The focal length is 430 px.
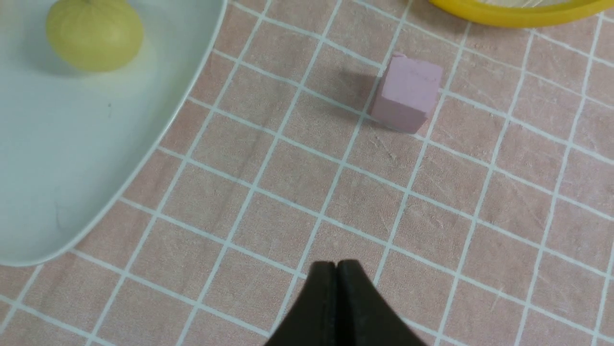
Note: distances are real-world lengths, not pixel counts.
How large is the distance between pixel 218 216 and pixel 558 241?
0.230m

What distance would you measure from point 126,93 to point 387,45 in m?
0.189

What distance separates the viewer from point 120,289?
268mm

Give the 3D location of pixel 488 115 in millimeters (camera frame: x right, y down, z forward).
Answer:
(125, -47, 317)

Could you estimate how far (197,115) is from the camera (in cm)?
30.1

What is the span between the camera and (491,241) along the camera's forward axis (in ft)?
0.964

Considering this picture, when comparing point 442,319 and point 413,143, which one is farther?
point 413,143

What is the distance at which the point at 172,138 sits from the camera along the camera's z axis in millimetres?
295

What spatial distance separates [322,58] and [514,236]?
0.600 feet

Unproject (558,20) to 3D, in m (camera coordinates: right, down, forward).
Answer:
(0.170, -0.113, 0.307)

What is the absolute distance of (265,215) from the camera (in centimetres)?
28.7

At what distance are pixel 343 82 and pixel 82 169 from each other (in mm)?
185

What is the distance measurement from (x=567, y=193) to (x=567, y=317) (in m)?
0.084

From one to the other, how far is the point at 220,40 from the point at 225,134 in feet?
0.240

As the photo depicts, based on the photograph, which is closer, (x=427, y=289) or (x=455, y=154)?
(x=427, y=289)

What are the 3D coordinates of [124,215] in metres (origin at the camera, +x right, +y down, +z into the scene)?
(-0.123, 0.022, 0.280)

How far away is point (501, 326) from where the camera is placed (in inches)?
11.02

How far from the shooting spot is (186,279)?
273mm

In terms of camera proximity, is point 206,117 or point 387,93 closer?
point 387,93

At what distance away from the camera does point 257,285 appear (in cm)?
27.5

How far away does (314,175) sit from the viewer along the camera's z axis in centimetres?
29.6
